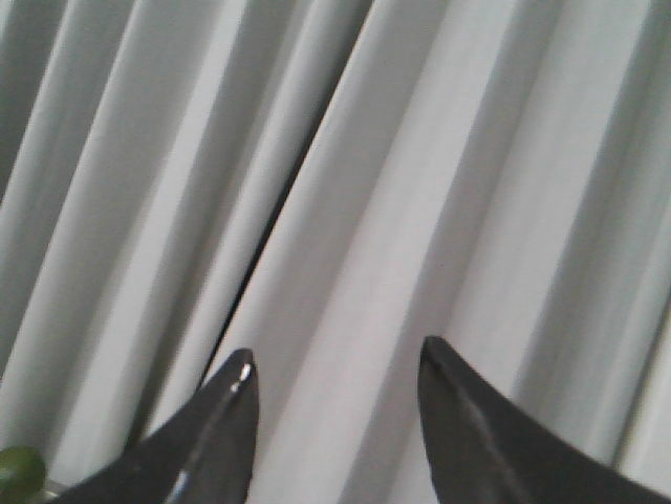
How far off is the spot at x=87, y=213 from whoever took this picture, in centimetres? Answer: About 67.4 centimeters.
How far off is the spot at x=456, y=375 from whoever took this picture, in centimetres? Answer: About 9.4 centimeters.
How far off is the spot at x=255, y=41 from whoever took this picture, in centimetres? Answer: About 66.7 centimeters.
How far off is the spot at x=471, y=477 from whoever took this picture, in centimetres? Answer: About 7.7 centimeters.
